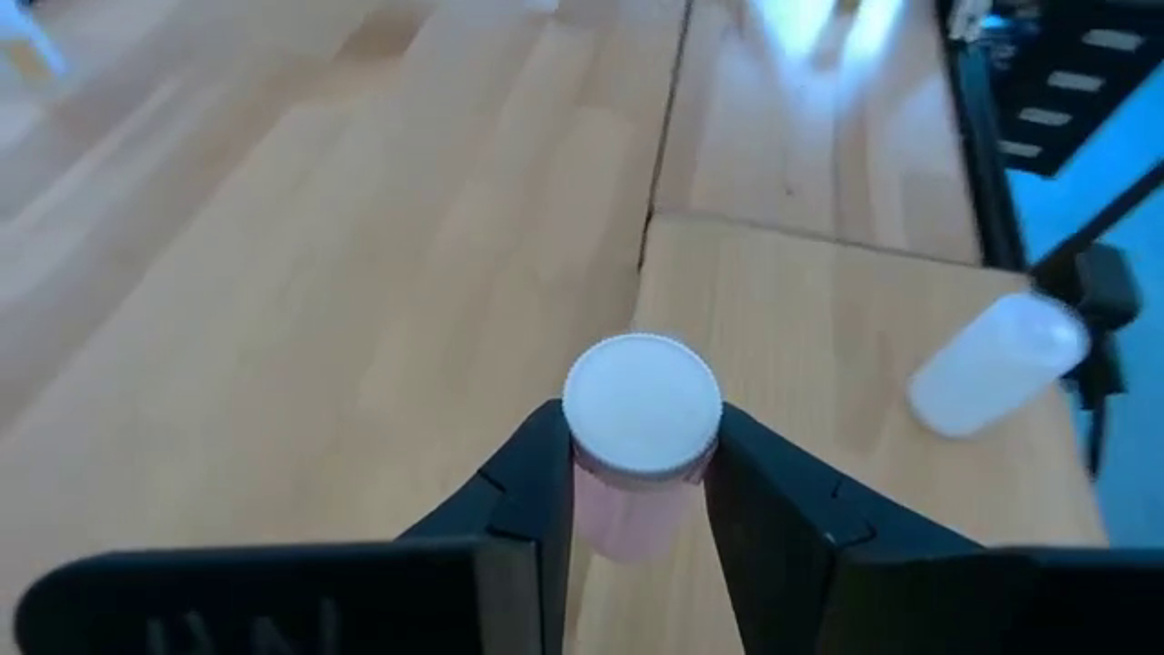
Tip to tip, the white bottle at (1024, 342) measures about 6.7 cm.
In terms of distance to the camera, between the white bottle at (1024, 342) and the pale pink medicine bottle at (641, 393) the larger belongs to the white bottle.
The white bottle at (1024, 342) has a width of 3.3 cm.
